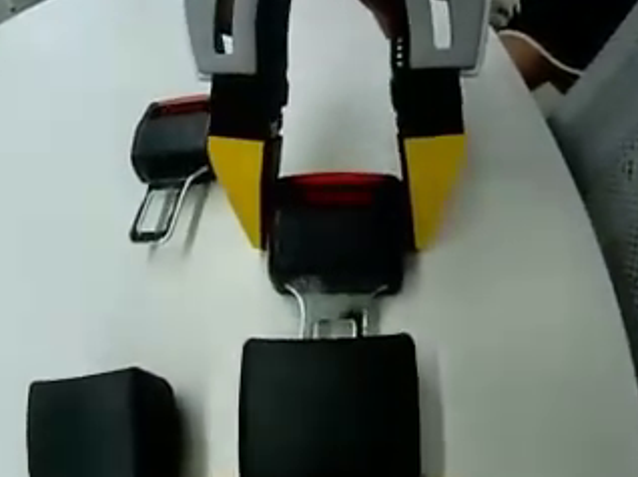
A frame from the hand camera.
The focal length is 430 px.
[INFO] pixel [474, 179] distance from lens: 19 cm
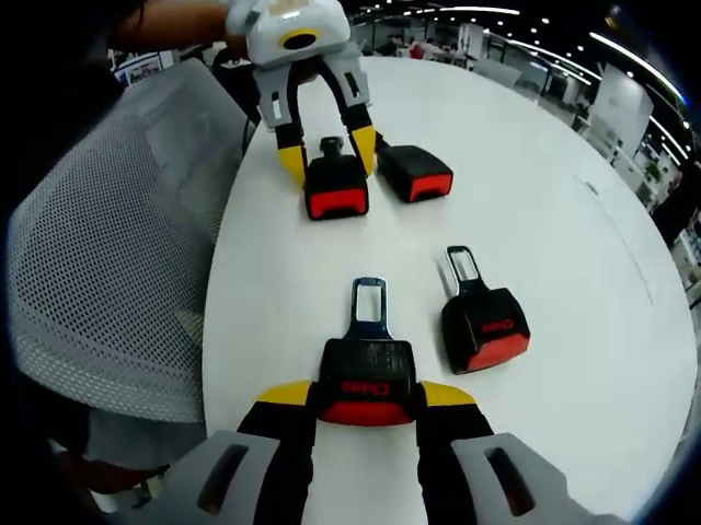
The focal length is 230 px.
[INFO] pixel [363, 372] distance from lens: 11 cm
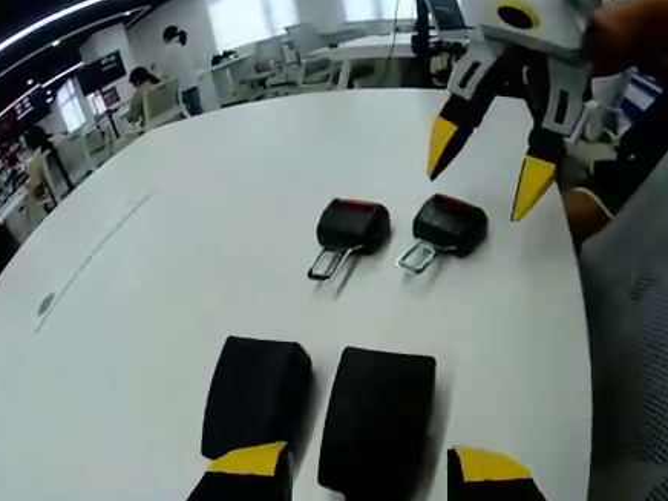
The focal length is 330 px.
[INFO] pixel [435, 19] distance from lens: 64 cm
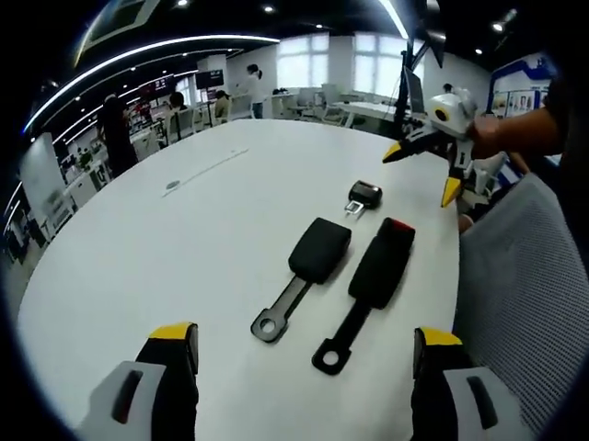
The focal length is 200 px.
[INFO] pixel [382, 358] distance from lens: 15 cm
